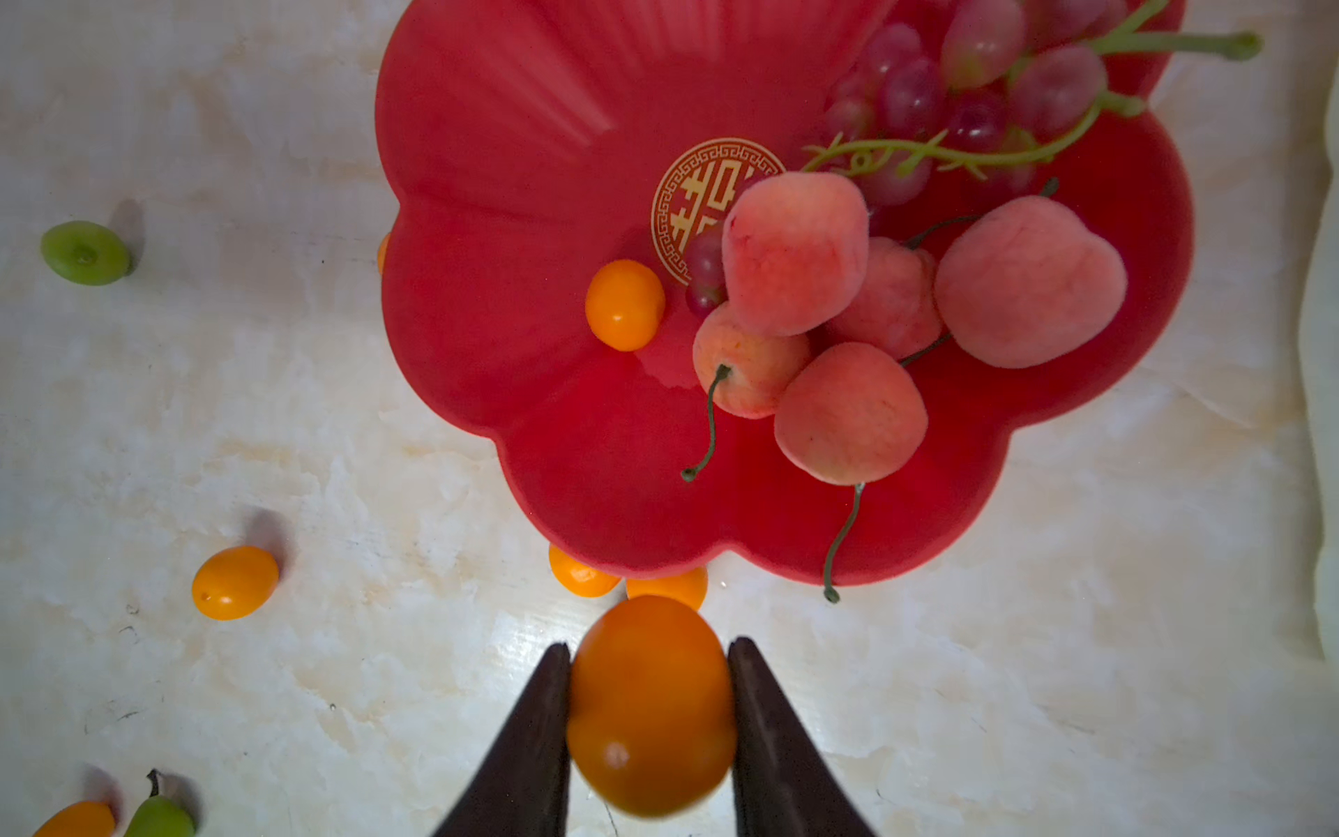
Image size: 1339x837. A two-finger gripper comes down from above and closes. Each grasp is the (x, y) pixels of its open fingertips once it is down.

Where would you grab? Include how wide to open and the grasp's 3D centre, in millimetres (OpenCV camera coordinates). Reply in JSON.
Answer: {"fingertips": [[606, 243], [658, 386]], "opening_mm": 61, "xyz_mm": [-8, -33, 198]}

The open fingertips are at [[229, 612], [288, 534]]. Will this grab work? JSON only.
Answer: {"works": true}

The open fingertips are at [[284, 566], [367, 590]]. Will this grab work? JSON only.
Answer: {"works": false, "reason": "misses"}

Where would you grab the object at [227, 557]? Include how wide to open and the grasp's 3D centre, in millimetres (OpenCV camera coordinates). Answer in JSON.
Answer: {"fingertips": [[242, 525], [252, 624]], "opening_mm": 48, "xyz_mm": [-211, 87, 244]}

